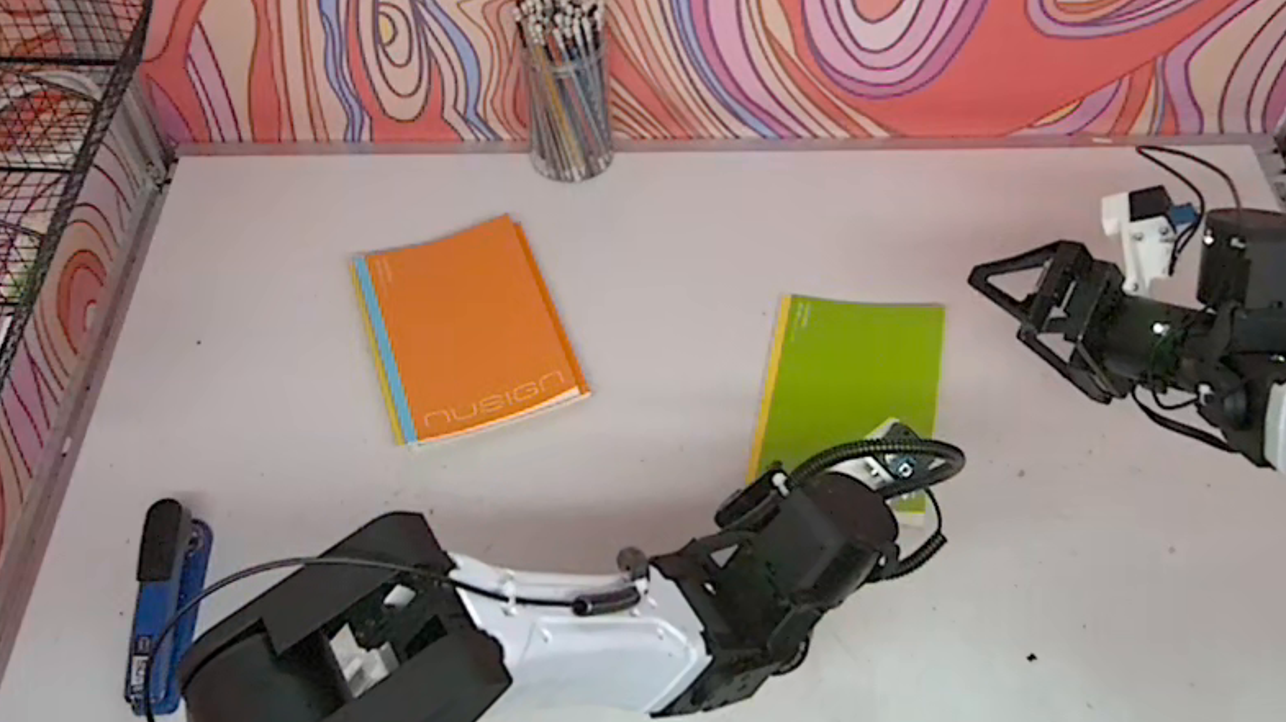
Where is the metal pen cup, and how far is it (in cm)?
(569, 58), 109.0 cm
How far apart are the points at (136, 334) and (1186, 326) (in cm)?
88.5
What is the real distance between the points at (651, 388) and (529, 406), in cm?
10.6
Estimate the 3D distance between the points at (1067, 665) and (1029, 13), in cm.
60.4
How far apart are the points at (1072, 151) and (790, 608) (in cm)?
74.6
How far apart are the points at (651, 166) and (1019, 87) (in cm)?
38.1
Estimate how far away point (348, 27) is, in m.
1.153
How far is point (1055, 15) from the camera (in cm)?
116.1
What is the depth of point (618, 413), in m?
1.009
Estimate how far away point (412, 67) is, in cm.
118.0
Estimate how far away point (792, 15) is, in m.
1.155
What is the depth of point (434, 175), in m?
1.221
